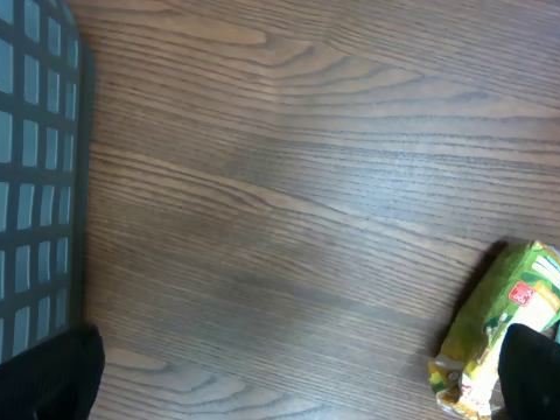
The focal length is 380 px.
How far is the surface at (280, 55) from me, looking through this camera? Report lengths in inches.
12.2 inches
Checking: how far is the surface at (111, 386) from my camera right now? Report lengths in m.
0.324 metres
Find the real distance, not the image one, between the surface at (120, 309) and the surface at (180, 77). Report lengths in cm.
20.0 centimetres
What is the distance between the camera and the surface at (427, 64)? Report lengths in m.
0.303 metres
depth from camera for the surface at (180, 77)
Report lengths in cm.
31.5 centimetres
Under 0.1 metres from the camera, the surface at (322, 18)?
no
